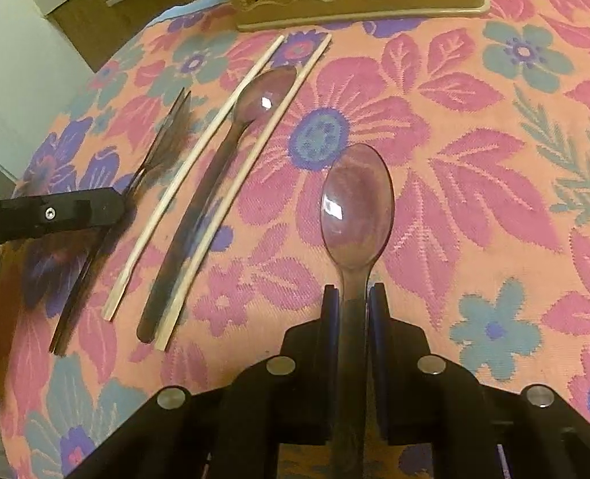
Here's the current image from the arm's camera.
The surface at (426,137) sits 5.9 inches from the camera.
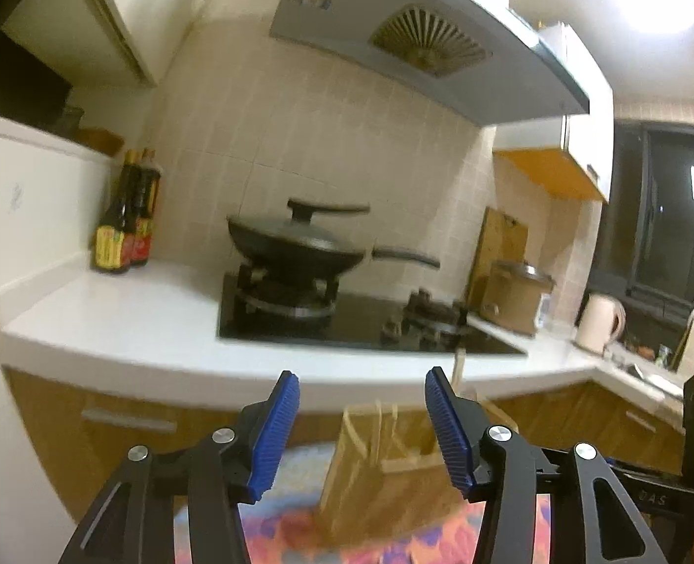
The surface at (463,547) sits 8.9 inches from the camera.
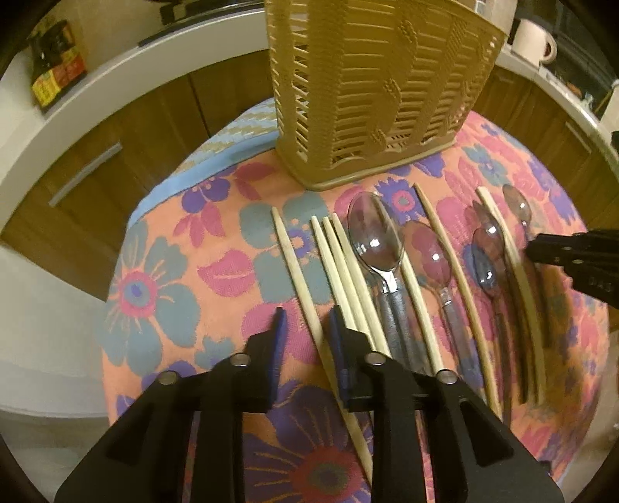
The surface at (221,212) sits 6.2 inches from the camera.
